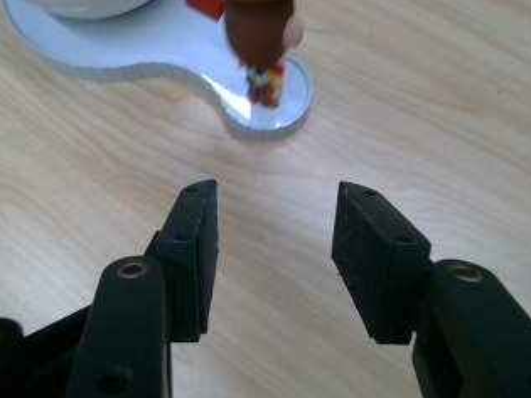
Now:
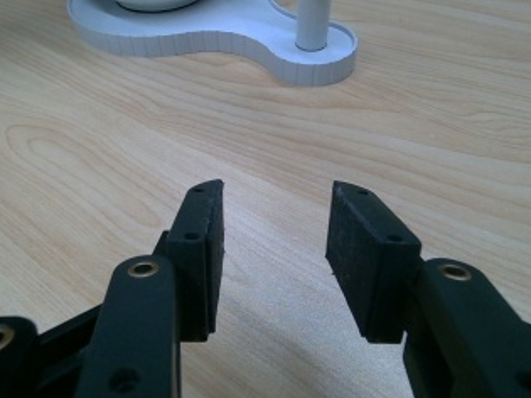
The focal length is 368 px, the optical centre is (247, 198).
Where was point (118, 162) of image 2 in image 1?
[83, 236]
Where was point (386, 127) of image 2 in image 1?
[322, 203]
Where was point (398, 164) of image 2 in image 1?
[323, 249]
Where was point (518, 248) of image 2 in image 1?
hidden
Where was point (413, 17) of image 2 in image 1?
[385, 29]
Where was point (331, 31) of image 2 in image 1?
[288, 70]
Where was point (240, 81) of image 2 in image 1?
[193, 129]
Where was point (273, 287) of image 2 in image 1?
[208, 368]
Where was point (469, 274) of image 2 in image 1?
on the gripper
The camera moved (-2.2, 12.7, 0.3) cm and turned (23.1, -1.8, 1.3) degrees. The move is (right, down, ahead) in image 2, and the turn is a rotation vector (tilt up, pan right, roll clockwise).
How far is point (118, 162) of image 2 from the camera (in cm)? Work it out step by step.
Match in image 1: (83, 236)
Lens distortion: small
Without the rotation = (83, 236) rotated by (-23.1, 1.8, -1.3) degrees = (78, 404)
Disparity in y = 404 - 162 = 242 px
Pixels from centre = 404 - 198 = 206 px
Depth = (focal length · move down - pixels from centre · move ahead) / disparity = (368 · 12.7 - 206 · 0.3) / 242 = (4673.6 - 61.8) / 242 = 4611.8 / 242 = 19.1 cm
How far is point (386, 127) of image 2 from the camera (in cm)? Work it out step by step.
Match in image 1: (322, 203)
Lens distortion: small
Without the rotation = (322, 203) rotated by (-23.1, 1.8, -1.3) degrees = (344, 359)
Disparity in y = 359 - 127 = 232 px
Pixels from centre = 359 - 198 = 161 px
Depth = (focal length · move down - pixels from centre · move ahead) / disparity = (368 · 12.7 - 161 · 0.3) / 232 = (4673.6 - 48.3) / 232 = 4625.3 / 232 = 19.9 cm
